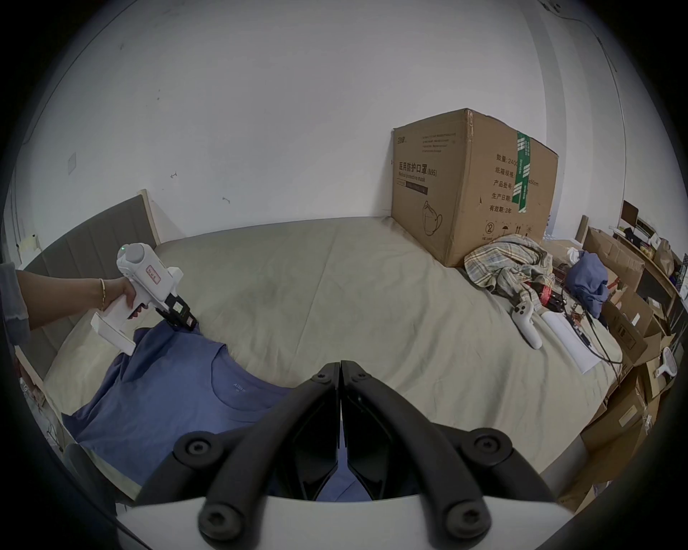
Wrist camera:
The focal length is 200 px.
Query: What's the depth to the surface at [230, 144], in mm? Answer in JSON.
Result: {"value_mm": 801}
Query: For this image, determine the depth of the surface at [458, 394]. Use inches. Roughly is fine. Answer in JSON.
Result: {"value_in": 10}
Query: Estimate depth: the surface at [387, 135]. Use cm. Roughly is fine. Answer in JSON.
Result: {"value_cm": 88}
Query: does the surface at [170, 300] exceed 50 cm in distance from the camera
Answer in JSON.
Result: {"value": false}
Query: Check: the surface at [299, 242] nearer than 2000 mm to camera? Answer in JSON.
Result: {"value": true}
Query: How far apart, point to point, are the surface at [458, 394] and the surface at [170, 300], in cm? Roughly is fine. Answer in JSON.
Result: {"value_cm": 56}
